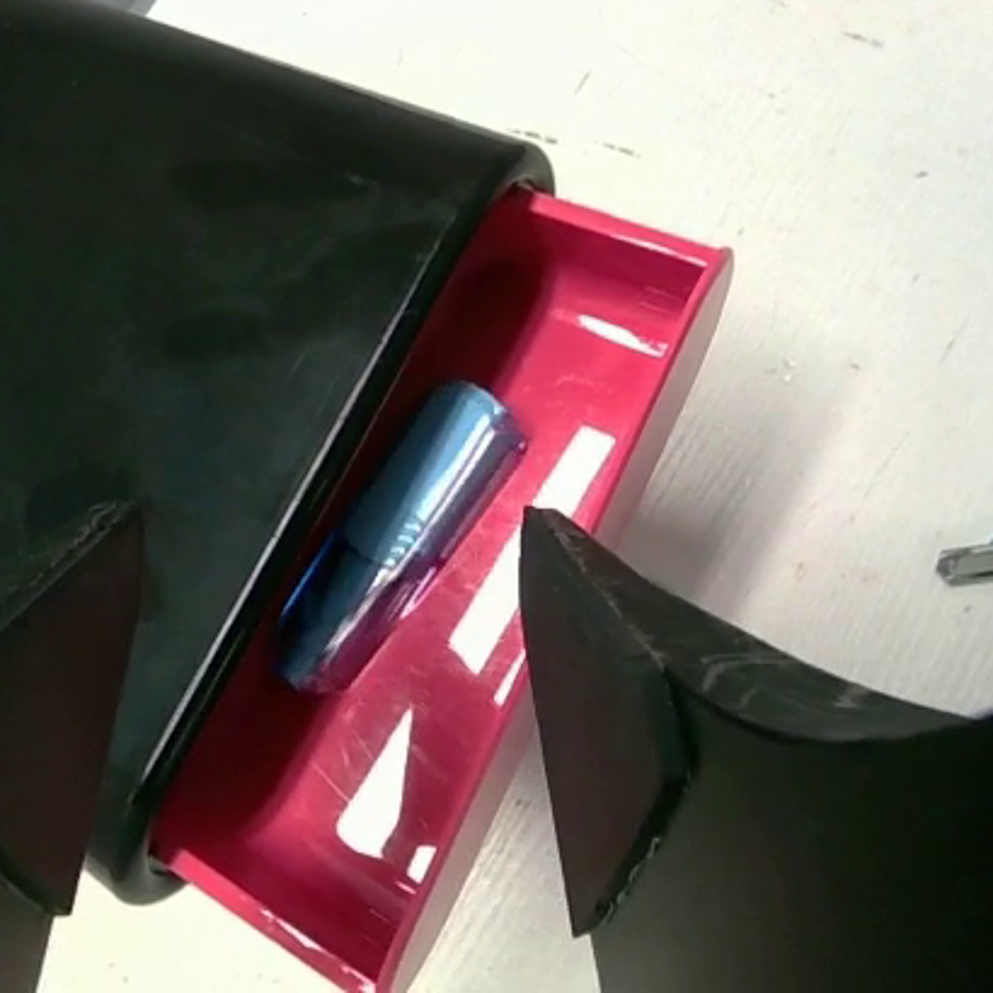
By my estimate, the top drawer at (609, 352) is 23 centimeters from the camera.
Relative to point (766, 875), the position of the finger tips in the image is higher.
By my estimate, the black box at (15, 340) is 22 centimeters from the camera.
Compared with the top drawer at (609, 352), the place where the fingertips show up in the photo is lower.
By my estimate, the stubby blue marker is 23 centimeters from the camera.
